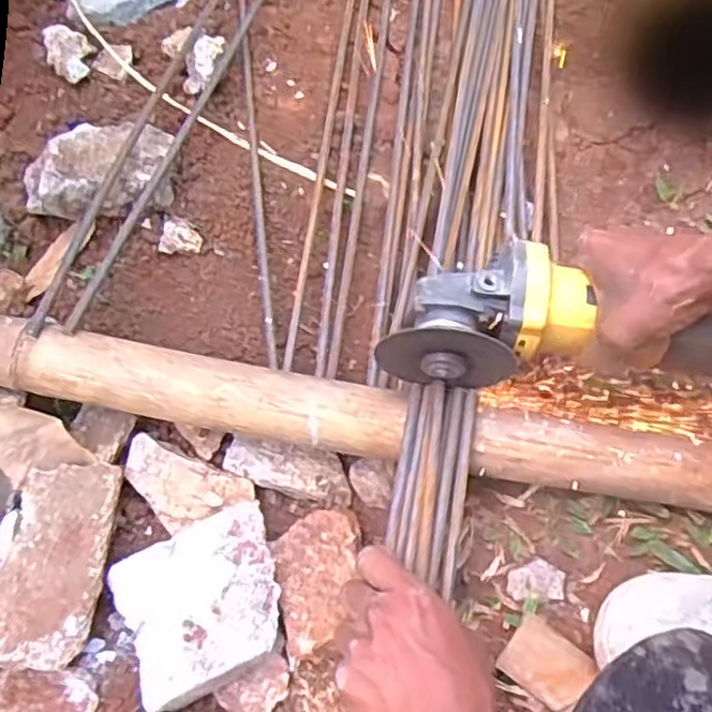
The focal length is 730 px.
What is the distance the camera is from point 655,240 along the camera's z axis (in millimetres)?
431

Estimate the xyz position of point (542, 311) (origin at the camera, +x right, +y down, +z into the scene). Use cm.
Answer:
(11.3, -2.7, 44.0)

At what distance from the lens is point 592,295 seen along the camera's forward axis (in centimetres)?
45.2

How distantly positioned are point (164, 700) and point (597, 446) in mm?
317

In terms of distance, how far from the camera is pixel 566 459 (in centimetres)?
48.0

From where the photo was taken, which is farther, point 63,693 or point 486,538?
point 486,538

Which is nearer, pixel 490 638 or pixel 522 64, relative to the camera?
pixel 490 638

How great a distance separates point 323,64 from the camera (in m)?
0.69

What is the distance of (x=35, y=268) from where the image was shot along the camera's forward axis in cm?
62.2

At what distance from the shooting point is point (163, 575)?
476 mm

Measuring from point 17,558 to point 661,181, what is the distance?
59.0 cm

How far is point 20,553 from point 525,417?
1.142 ft

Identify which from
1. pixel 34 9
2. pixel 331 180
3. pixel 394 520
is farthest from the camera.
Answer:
pixel 34 9

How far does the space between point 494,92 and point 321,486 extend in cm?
37.9

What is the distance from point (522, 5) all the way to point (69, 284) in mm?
498

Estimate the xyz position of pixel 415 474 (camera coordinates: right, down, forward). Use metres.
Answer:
(0.038, 0.075, 0.458)

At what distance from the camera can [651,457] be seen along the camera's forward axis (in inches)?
18.77

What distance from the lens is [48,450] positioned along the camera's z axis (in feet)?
1.73

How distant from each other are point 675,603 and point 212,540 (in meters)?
0.29

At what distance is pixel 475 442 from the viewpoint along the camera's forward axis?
481mm

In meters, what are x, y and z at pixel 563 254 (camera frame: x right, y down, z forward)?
(0.179, -0.088, 0.628)

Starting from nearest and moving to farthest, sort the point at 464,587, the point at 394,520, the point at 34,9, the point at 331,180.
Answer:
the point at 394,520, the point at 464,587, the point at 331,180, the point at 34,9

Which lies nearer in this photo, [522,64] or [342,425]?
[342,425]
